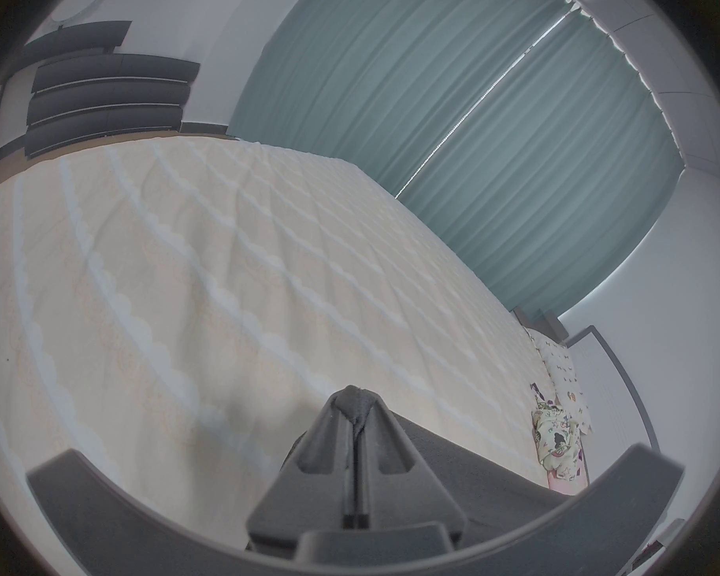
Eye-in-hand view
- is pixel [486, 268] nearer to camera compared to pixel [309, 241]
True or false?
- False.
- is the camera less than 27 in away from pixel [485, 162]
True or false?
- False.
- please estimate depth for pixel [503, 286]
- 57.0 in.
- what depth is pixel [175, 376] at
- 3.9 in.
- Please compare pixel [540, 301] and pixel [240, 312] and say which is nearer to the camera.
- Pixel [240, 312].
